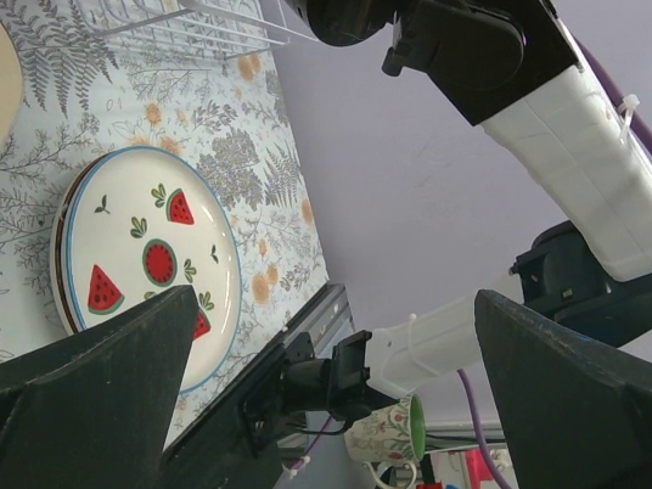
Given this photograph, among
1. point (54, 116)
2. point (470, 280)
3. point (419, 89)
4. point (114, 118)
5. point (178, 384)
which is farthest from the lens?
point (470, 280)

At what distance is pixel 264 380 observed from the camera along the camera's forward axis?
0.554 meters

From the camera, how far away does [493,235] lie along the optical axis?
752 mm

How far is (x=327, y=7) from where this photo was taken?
214mm

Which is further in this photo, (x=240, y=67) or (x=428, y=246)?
(x=428, y=246)

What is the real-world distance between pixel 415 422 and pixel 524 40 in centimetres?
65.5

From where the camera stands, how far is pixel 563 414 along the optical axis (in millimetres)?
91

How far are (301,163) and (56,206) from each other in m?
0.508

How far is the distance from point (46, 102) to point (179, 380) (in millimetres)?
301

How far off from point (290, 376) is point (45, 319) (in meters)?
0.317

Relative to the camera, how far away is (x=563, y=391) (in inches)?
3.56

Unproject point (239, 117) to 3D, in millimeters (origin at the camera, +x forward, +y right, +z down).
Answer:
(617, -112, -164)

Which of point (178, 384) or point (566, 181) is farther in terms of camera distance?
point (566, 181)

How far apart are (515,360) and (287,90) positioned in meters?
0.742

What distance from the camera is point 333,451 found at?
714 millimetres

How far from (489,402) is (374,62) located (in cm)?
60.2

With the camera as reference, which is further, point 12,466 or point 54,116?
point 54,116

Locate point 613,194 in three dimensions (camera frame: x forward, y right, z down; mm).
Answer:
(287, 177, -31)

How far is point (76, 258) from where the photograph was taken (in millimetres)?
328

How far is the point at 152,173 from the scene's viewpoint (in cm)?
41.5

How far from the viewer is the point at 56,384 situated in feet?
0.255

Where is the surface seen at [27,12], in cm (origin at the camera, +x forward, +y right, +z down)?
(34.5, -21.6, -16.7)

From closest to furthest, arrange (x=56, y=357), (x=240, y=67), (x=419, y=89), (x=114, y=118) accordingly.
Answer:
(x=56, y=357) < (x=114, y=118) < (x=240, y=67) < (x=419, y=89)
